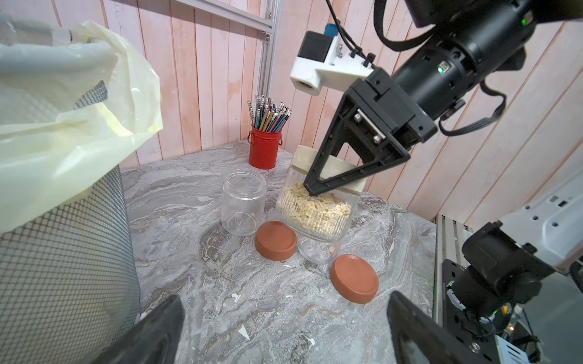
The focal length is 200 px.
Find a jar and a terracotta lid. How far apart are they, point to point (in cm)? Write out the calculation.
Jar: at (243, 185), depth ~ 36.9 cm
Terracotta lid: at (353, 274), depth ~ 35.5 cm
Difference in the image plane ~ 24.2 cm
Depth difference = 36.9 - 35.5 = 1.4 cm
Straight-line distance = sqrt(difference in the image plane**2 + depth difference**2) = sqrt(24.2**2 + 1.4**2) = 24.2 cm
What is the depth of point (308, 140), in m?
0.79
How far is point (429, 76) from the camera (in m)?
0.16
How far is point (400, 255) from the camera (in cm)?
44.7
